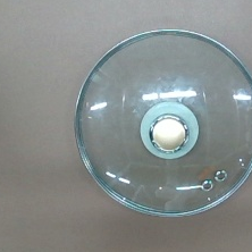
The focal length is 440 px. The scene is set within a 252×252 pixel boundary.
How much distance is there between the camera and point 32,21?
56.1cm

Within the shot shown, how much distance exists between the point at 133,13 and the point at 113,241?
0.30 meters

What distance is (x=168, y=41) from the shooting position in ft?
1.78

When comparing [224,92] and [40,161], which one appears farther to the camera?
[40,161]

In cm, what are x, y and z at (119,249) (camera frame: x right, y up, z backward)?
(-0.8, -16.6, -58.9)

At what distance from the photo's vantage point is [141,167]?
0.57 m

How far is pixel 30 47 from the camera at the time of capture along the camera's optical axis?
56.5cm

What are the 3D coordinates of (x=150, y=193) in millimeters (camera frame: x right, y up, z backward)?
(33, -88, -572)

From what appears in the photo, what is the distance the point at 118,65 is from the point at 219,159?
17.5 centimetres

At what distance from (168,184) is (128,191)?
0.05m

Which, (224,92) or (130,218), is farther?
(130,218)

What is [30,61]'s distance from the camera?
568 millimetres

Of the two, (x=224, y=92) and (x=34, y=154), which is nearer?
(x=224, y=92)

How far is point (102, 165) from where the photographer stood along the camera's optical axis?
0.57 meters

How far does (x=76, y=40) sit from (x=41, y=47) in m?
0.04

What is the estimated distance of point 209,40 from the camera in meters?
0.54

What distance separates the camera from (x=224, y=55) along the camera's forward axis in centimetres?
53.7

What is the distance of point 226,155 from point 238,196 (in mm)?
57

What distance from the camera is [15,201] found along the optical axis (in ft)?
1.96

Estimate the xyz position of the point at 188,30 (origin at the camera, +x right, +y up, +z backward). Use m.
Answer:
(0.078, 0.117, -0.540)

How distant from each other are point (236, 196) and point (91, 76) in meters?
0.24
